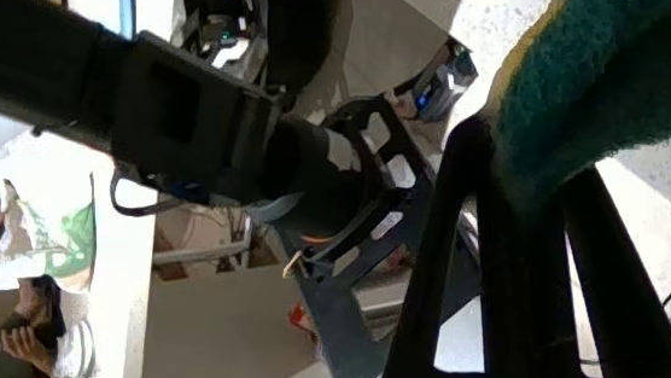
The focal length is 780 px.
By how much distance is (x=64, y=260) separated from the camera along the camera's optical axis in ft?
5.451

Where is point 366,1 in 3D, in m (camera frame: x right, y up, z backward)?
(0.091, 0.539, -2.229)

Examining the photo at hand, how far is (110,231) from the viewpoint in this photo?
1.574m

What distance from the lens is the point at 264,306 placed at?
87.32 inches

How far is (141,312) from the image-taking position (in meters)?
1.519

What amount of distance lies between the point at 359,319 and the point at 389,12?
1644 mm

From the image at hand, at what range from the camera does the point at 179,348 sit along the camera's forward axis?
1996 millimetres

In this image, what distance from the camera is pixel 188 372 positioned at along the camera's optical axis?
193.9cm

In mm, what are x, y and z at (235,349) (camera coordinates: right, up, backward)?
(-248, -408, -2039)

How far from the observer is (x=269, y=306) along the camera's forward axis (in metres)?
2.223

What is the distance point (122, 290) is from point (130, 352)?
118 millimetres

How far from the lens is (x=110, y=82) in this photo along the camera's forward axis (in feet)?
1.468

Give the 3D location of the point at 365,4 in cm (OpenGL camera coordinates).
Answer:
(8.8, 53.5, -224.3)

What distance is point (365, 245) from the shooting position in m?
0.623

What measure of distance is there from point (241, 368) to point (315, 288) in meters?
1.399
